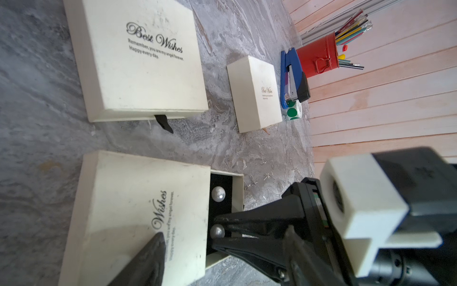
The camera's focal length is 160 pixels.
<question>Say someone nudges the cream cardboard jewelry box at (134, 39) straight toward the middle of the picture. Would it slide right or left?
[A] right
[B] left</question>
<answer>A</answer>
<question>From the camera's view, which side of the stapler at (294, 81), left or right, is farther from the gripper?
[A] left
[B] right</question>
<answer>B</answer>
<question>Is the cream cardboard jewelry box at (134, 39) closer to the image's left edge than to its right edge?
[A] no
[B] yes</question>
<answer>B</answer>
